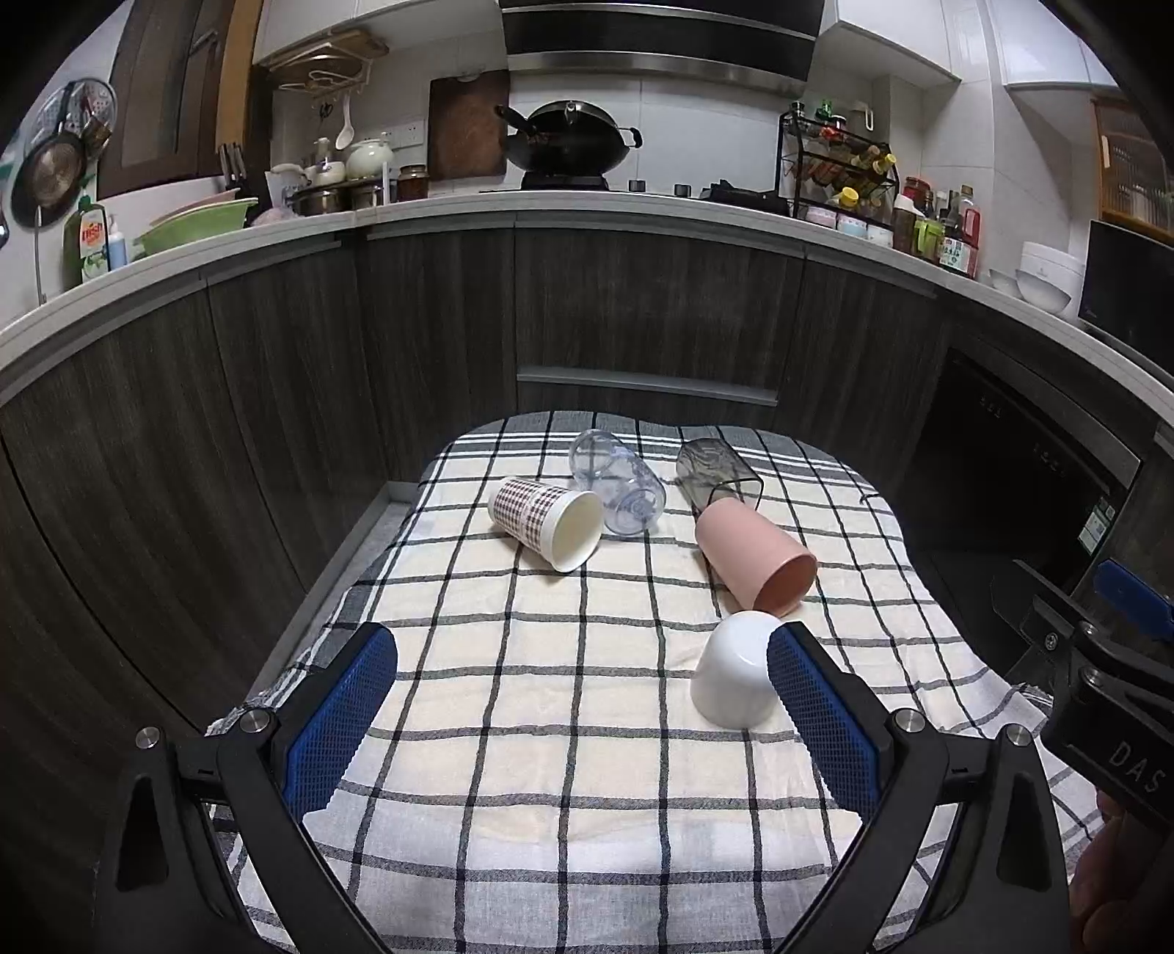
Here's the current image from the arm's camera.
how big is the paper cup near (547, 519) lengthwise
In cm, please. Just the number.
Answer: 10.8
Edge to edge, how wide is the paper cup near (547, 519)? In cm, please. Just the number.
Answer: 6.3
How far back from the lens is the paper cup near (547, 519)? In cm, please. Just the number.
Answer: 37.1
